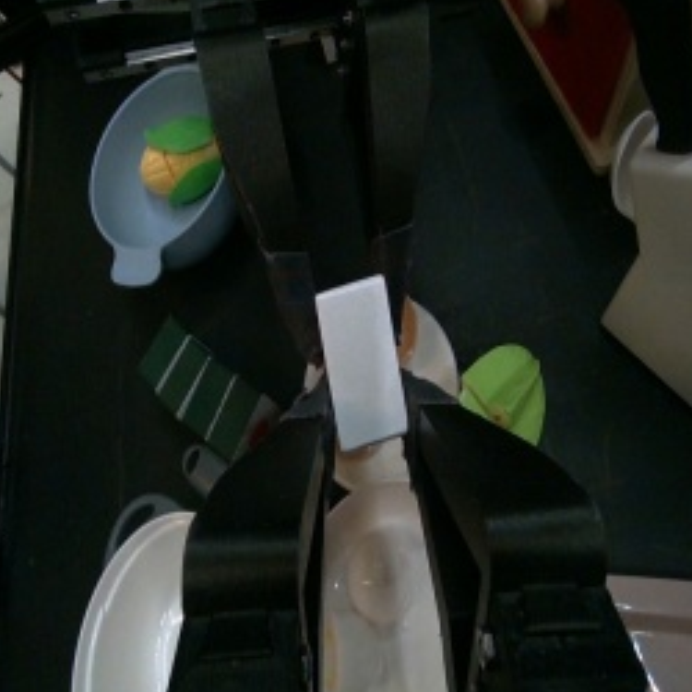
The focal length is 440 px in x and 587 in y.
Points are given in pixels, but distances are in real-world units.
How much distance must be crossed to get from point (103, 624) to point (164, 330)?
0.442 feet

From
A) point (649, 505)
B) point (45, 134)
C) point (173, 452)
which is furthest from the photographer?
point (45, 134)

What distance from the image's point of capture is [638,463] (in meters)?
0.24

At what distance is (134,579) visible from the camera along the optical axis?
247 mm

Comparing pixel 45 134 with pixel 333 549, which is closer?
pixel 333 549

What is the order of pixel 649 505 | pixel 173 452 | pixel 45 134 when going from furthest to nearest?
1. pixel 45 134
2. pixel 173 452
3. pixel 649 505

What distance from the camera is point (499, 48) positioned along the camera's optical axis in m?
0.34

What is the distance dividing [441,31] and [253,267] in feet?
0.70

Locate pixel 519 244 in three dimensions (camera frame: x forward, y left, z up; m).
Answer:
(0.293, -0.117, 0.051)

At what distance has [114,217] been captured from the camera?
0.33 m

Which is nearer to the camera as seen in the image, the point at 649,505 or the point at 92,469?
the point at 649,505

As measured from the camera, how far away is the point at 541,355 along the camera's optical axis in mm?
271

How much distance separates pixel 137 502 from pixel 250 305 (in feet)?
0.41

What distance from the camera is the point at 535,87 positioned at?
12.74 inches

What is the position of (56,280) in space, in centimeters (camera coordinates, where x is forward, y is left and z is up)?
(37.1, 24.9, 4.2)

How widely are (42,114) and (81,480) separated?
0.30 m

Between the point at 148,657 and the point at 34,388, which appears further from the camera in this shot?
the point at 34,388

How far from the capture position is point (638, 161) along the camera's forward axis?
180mm

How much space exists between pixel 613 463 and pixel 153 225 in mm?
345

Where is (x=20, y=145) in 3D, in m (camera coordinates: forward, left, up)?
(0.411, 0.310, 0.144)

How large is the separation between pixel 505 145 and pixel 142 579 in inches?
12.68

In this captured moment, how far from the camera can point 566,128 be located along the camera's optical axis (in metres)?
0.31

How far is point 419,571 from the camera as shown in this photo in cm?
25.4
